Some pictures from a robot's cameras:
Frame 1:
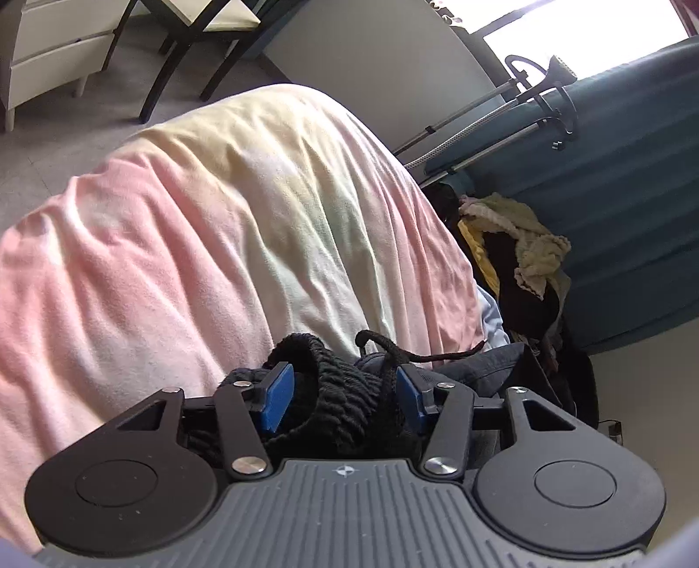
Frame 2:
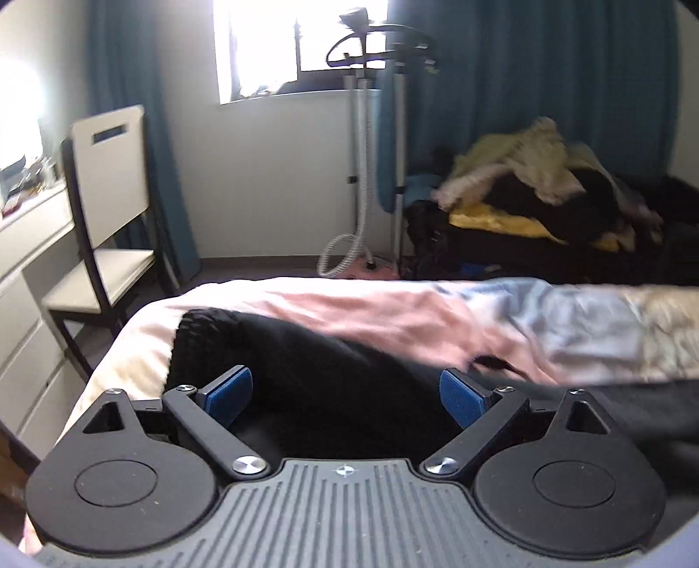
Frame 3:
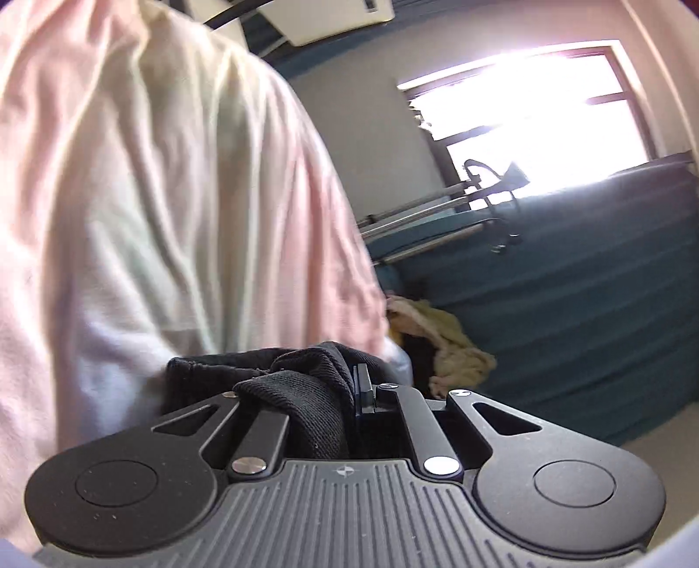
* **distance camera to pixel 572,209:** 47.0 inches
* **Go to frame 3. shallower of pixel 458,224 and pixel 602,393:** pixel 458,224
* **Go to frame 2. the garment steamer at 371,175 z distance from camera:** 44.2 inches
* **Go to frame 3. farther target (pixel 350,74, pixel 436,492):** pixel 350,74
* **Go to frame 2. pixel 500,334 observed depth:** 12.5 inches
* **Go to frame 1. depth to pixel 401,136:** 54.9 inches
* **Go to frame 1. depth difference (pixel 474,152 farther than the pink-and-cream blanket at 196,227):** 34.1 inches
